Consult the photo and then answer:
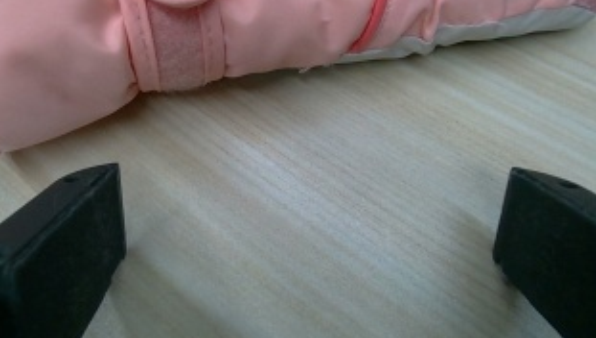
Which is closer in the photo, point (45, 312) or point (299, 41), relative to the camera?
point (45, 312)

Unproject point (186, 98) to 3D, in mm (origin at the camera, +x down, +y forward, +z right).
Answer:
(-21, 120, -33)

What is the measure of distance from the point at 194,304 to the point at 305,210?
0.117ft

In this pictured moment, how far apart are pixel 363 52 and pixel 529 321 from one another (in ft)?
0.261

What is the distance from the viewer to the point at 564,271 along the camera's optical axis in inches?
2.76

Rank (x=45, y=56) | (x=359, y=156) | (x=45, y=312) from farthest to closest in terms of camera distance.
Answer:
1. (x=359, y=156)
2. (x=45, y=56)
3. (x=45, y=312)

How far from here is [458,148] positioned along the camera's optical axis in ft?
0.389

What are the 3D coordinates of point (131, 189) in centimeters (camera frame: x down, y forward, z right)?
(0.5, 10.9, -4.5)

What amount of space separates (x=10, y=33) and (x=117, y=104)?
0.101ft

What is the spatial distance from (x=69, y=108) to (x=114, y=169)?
3.6cm

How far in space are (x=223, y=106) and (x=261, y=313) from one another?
58 millimetres

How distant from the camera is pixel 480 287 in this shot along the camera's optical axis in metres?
0.104

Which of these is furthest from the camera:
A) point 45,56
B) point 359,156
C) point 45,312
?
point 359,156

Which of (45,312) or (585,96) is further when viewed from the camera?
(585,96)

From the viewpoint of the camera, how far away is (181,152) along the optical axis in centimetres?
11.4

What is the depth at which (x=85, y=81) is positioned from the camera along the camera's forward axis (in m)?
0.100

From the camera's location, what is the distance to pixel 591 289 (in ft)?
0.214

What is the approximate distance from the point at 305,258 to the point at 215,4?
2.58 inches

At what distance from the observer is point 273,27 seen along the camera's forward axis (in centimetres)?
10.6

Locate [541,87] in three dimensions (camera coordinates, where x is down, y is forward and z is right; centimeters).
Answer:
(-2.4, 12.8, 7.2)

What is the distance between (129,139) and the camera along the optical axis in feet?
0.376

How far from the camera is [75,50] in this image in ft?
0.307

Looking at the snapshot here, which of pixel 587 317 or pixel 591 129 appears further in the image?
pixel 591 129
